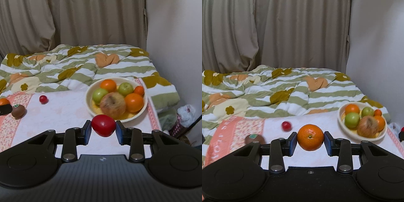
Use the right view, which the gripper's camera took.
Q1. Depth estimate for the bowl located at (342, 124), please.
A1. 34.8 cm

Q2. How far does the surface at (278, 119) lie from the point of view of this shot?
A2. 41.5 cm

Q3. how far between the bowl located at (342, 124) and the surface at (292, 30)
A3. 126.1 cm

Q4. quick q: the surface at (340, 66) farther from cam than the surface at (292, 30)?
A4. Yes

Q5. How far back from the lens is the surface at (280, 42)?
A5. 125.7 cm

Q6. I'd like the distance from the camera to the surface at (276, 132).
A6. 35.9 cm

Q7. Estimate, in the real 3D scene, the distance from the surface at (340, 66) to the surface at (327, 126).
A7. 128.1 cm

